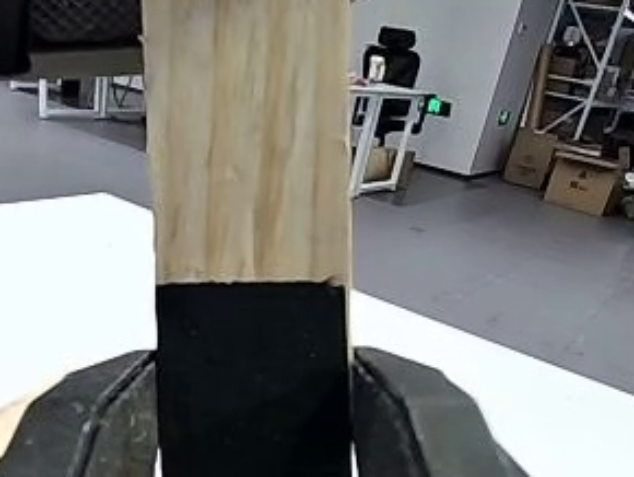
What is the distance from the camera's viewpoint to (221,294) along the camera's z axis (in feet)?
0.31

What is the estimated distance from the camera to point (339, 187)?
9.8 centimetres

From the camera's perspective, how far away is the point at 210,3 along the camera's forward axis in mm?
95

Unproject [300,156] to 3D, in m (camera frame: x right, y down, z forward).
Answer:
(-0.002, -0.011, 0.096)

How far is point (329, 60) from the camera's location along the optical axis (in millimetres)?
97

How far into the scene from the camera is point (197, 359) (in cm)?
9.3

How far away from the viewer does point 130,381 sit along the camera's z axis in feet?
0.27

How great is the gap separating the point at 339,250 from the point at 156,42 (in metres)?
0.04

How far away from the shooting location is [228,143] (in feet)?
0.31

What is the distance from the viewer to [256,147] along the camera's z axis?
0.10 meters

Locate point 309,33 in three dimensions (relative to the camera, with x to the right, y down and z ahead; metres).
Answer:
(-0.001, -0.028, 0.096)

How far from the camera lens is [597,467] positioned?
433mm

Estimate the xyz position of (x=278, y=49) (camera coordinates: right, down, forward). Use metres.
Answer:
(-0.006, -0.026, 0.096)
